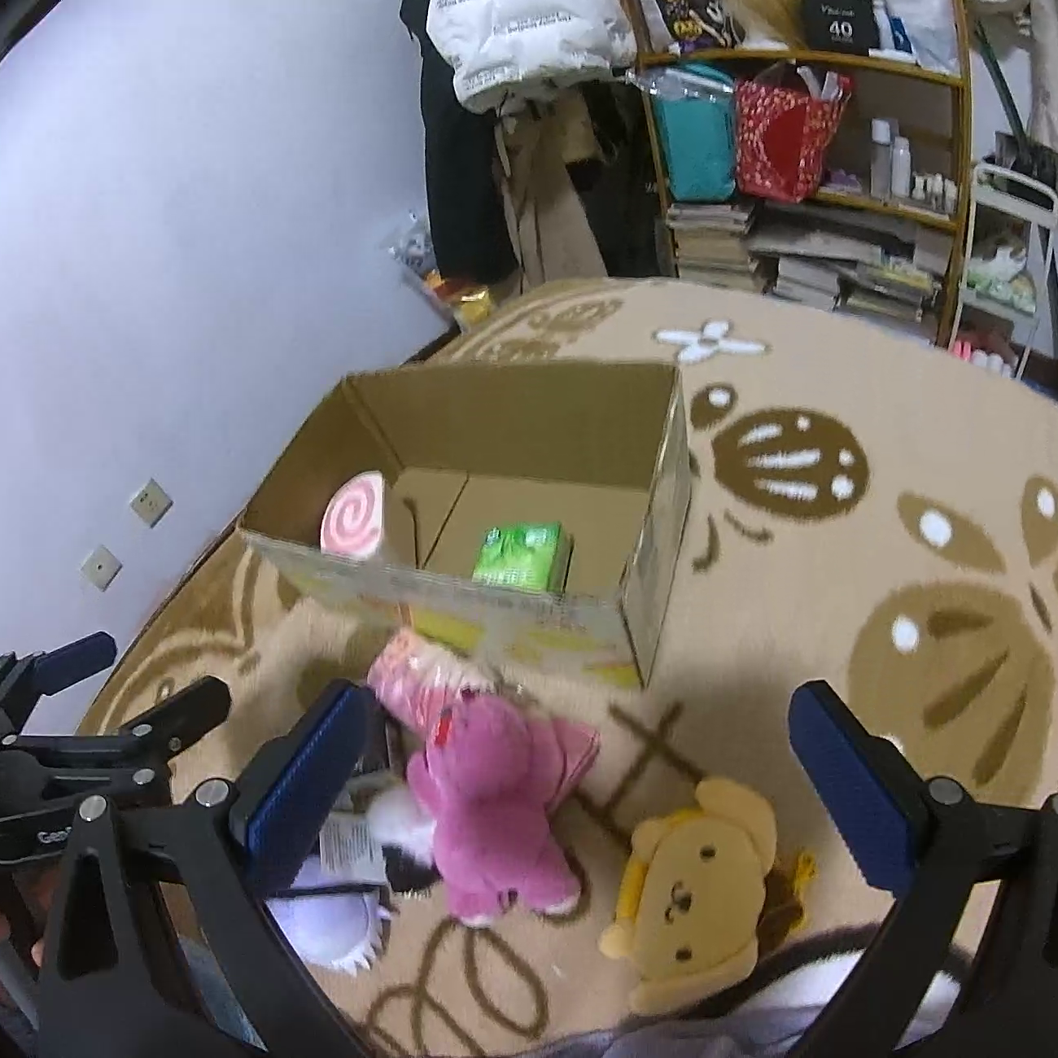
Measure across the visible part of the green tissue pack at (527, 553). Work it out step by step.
True size ≈ 5.6 cm
Edge pixels: (480, 546), (569, 561)
Apparent size = √((569 − 480)² + (561 − 546)²) = 90 px
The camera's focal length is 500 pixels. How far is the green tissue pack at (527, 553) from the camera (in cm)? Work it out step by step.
Distance from the camera = focal length × true size / apparent size = 500 × 5.6 / 90 = 31.1 cm
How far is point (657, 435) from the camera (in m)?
0.295
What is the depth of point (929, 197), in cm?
67.1
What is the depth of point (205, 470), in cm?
94.6
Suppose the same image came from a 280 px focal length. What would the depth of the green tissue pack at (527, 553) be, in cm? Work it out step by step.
Distance from the camera = focal length × true size / apparent size = 280 × 5.6 / 90 = 17.4 cm
